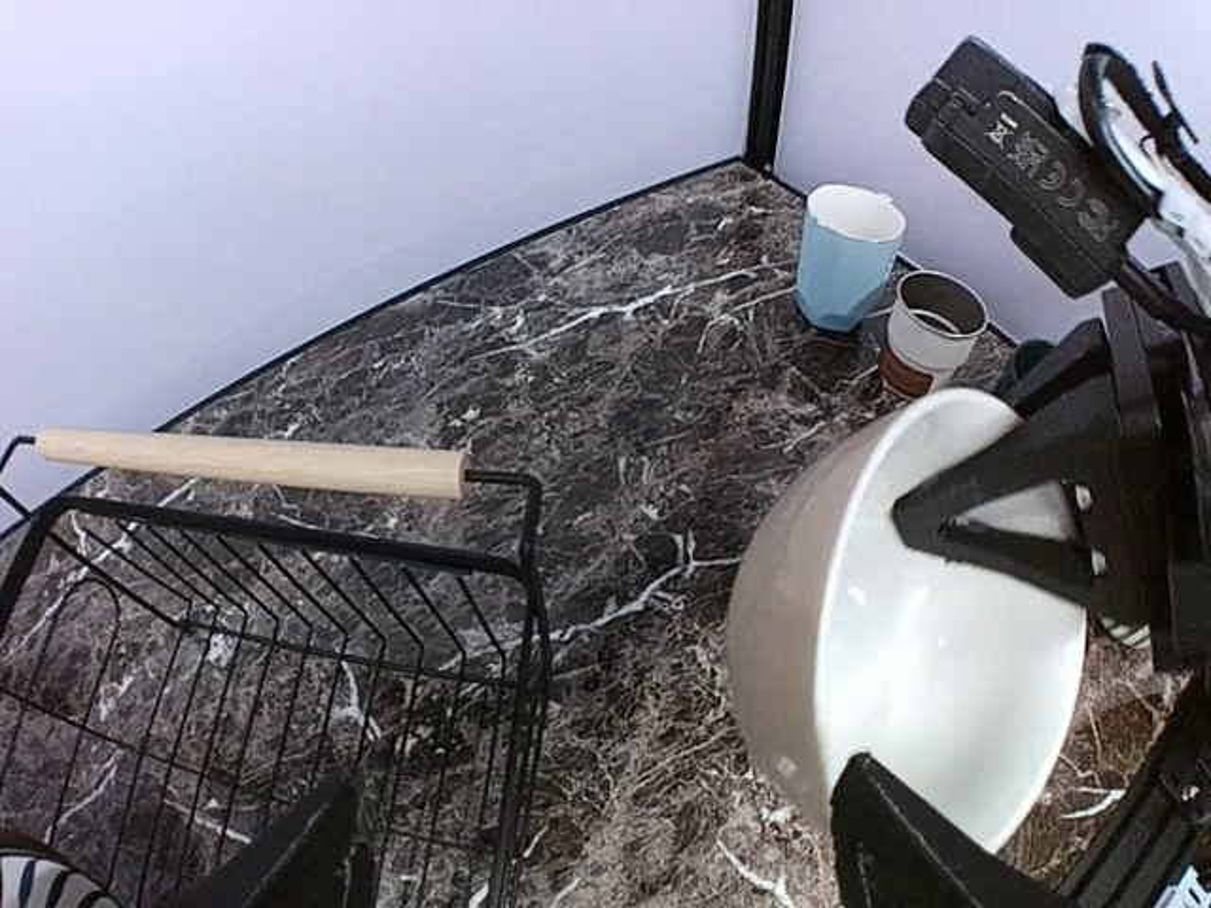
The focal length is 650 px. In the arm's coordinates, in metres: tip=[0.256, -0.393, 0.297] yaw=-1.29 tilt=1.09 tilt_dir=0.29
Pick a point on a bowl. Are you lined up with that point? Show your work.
Bowl: pixel (873, 644)
Spot straight below the gripper: (614, 866)
Gap right in the picture ≈ 0.077 m
Gap up in the picture ≈ 0.048 m
Picture right, in the arm's axes = (cos(yaw), sin(yaw)) = (cos(-1.29), sin(-1.29)) = (0.277, -0.961)
Picture up, in the arm's axes = (-sin(yaw), cos(yaw)) = (0.961, 0.277)
Move = gap right × picture right + gap up × picture up = 0.077 × (0.277, -0.961) + 0.048 × (0.961, 0.277) = (0.067, -0.061) m
New position = tip + move = (0.256, -0.393) + (0.067, -0.061) = (0.323, -0.454) m
Length of the move = √(0.067² + (-0.061)²) = 0.091 m
Lined up (within 0.02 m)? 0.091 ≥ 0.02, so no
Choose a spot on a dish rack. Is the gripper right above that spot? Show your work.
Dish rack: pixel (258, 714)
Spot straight below the gripper: (614, 866)
Gap right in the picture ≈ -0.232 m
Gap up in the picture ≈ 0.082 m
Picture right, in the arm's axes = (cos(yaw), sin(yaw)) = (cos(-1.29), sin(-1.29)) = (0.277, -0.961)
Picture up, in the arm's axes = (-sin(yaw), cos(yaw)) = (0.961, 0.277)
Move = gap right × picture right + gap up × picture up = -0.232 × (0.277, -0.961) + 0.082 × (0.961, 0.277) = (0.015, 0.246) m
New position = tip + move = (0.256, -0.393) + (0.015, 0.246) = (0.271, -0.147) m
Length of the move = √(0.015² + 0.246²) = 0.246 m
Lined up (within 0.02 m)? 0.246 ≥ 0.02, so no
